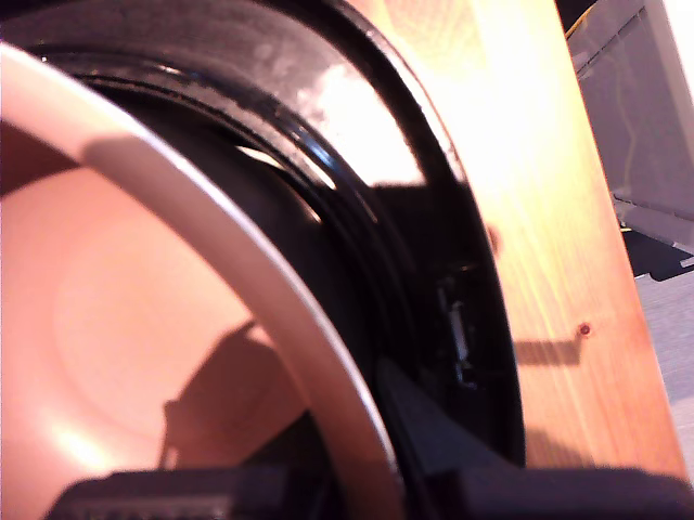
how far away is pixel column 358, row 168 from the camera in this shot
12.7 centimetres
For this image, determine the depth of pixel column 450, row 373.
12.4 centimetres
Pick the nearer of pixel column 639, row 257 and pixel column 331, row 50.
pixel column 331, row 50
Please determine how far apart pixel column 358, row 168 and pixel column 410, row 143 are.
1.5 centimetres
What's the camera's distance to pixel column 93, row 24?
13.0 centimetres
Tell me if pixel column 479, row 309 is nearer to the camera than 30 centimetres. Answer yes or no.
yes
